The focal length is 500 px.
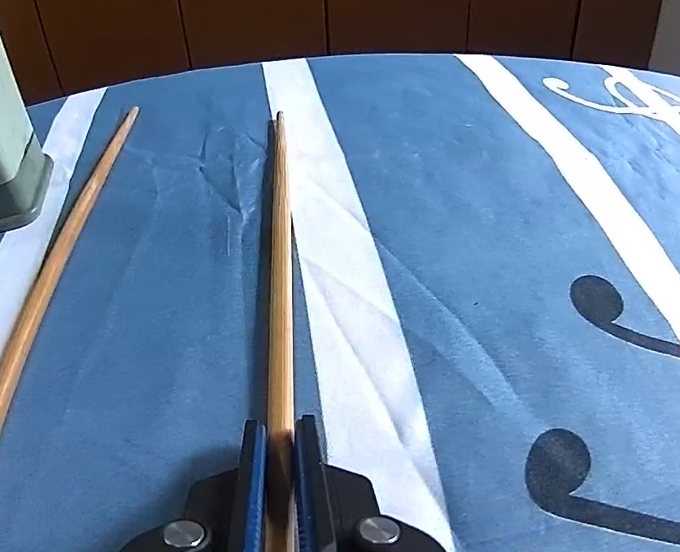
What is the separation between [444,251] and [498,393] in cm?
6.0

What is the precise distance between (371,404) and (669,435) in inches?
3.79

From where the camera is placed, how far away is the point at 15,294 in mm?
163

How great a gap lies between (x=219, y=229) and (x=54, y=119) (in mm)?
168

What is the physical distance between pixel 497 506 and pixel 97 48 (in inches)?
54.46

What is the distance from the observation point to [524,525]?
0.362ft

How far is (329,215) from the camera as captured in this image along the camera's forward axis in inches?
7.56

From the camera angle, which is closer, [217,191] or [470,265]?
[470,265]

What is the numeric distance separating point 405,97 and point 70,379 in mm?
220

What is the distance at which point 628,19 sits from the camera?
4.260 feet

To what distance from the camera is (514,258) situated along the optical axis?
0.583 feet

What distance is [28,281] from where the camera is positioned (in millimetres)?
168

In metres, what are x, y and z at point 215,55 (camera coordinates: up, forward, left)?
(0.598, 1.232, 0.317)

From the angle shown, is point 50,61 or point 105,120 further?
point 50,61

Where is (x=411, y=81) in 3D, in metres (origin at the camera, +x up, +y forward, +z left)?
(0.115, 0.280, -0.044)

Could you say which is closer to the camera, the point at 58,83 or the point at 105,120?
the point at 105,120

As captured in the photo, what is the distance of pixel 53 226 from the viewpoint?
0.626 ft

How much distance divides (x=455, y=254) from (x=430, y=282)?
0.71 inches

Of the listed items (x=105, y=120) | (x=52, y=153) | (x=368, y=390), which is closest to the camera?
(x=368, y=390)

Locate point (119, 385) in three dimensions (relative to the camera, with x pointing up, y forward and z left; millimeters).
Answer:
(-32, 137, 65)

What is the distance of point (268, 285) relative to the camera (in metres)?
0.166

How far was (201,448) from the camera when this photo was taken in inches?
4.90

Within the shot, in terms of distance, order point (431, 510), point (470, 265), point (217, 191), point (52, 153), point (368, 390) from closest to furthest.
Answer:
point (431, 510), point (368, 390), point (470, 265), point (217, 191), point (52, 153)
